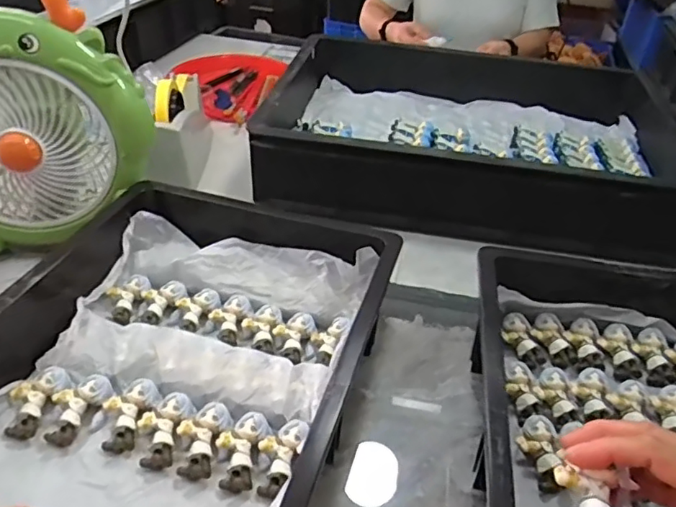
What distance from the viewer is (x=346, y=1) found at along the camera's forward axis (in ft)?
6.696

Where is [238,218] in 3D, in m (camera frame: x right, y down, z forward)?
(-0.117, -0.041, 0.673)

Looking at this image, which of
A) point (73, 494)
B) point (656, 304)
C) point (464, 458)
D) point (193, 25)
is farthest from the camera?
point (193, 25)

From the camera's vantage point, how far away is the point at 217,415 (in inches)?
18.92

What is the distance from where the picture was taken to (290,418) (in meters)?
0.489

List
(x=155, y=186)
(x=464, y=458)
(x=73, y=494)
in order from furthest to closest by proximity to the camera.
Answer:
1. (x=155, y=186)
2. (x=464, y=458)
3. (x=73, y=494)

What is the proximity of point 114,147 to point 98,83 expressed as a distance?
68 mm

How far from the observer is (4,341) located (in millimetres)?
537

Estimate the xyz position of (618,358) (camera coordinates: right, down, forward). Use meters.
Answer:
(0.274, 0.102, 0.540)

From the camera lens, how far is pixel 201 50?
119.9cm

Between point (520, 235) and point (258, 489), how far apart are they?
0.452 meters

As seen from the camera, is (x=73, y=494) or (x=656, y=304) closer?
(x=73, y=494)

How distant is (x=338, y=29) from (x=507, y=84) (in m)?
1.319

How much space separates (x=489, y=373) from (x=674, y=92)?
0.747m

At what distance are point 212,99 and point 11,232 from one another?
1.409ft

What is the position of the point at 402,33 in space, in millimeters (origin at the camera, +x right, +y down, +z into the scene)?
(132, -452, 1159)

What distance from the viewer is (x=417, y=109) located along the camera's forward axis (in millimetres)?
945

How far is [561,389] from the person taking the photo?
1.660ft

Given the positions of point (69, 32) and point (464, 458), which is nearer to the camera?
point (464, 458)

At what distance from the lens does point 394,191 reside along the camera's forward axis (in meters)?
0.747

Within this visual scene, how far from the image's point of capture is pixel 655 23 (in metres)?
1.322

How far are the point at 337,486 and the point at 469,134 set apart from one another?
563 mm

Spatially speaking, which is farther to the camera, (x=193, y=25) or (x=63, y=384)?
(x=193, y=25)
